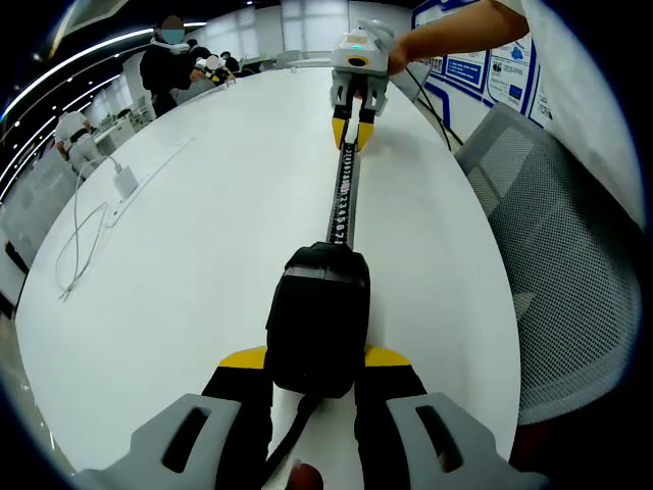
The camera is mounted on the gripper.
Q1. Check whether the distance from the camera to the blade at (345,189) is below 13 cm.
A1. No

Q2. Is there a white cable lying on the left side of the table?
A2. Yes, there is.

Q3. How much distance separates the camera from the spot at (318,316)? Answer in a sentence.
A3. The z-distance from the camera to the spot at (318,316) is 8.0 cm.

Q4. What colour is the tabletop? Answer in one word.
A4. White

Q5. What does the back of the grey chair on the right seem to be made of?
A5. It seems to be made of a woven mesh fabric.

